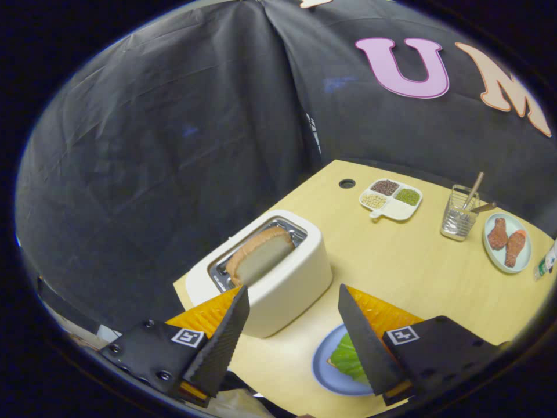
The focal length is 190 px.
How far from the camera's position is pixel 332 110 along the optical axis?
641mm

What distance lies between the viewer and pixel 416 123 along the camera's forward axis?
436 mm

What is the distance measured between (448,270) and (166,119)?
90.9 cm

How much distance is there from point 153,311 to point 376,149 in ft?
4.436

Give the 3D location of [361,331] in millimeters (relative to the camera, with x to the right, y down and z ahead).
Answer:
(43, 77, 76)

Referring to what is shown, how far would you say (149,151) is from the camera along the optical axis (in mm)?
506

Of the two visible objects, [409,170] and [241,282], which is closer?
[241,282]

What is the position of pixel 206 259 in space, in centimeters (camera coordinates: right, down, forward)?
(-11.2, 8.7, 26.9)

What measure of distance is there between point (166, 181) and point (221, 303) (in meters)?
0.624

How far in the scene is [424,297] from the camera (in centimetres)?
24.0

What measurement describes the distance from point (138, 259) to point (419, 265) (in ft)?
3.026

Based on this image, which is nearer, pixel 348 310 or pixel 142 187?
pixel 348 310

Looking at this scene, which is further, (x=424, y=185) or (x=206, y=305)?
(x=424, y=185)

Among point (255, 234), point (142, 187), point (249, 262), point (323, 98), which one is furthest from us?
point (323, 98)

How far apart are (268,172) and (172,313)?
97.1 cm

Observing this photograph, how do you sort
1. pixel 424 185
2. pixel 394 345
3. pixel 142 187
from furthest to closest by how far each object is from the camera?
pixel 142 187 → pixel 424 185 → pixel 394 345

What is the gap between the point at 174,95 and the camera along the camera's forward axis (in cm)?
45.9

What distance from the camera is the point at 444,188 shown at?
0.440m

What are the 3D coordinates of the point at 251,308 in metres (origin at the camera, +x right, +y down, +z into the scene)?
(-0.036, 0.136, 0.198)

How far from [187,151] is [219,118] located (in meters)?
0.175

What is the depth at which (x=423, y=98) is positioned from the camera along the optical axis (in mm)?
350

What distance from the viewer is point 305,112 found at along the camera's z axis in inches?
29.05

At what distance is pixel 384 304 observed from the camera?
0.091 m
